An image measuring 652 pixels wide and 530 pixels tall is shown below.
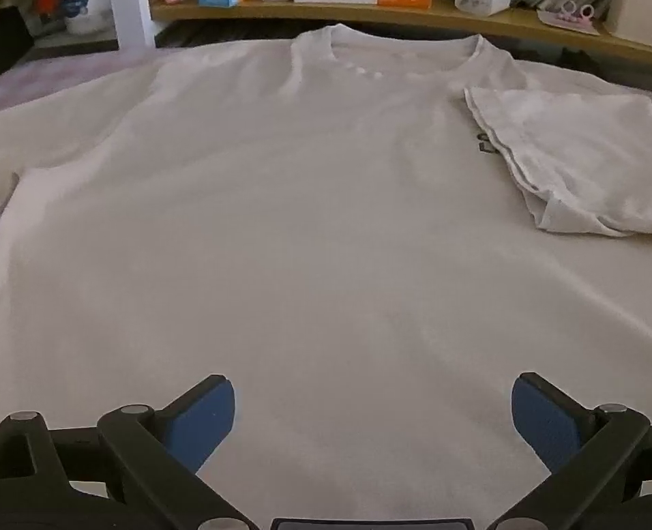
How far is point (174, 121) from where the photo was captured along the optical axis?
38.7cm

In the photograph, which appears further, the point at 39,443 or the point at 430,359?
the point at 430,359

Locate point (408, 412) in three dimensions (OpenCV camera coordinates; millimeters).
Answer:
(33, 61, 203)

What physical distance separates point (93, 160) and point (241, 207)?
0.449 ft

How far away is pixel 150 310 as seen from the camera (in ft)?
0.805

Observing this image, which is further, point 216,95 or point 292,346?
point 216,95

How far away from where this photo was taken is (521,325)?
9.14 inches

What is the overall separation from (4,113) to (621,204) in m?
0.544

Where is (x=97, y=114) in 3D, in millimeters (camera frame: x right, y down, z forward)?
(-203, -130, 405)

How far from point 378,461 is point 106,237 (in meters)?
0.203

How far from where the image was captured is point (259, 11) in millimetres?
495

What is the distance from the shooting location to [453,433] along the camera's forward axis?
19.4 cm

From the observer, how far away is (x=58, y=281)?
260 millimetres

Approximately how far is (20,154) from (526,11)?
0.534m

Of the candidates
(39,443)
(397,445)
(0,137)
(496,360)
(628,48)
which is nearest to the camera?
(39,443)

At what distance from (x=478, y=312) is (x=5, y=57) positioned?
0.636m

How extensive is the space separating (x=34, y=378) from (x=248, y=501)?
0.123 m

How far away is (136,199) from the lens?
31.2 centimetres

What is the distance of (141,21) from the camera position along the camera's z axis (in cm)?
49.8

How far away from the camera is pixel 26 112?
1.372 ft

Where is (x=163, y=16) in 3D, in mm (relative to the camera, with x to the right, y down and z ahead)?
(-190, -280, 512)

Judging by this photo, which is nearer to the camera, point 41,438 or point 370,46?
point 41,438

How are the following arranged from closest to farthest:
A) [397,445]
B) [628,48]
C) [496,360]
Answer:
1. [397,445]
2. [496,360]
3. [628,48]
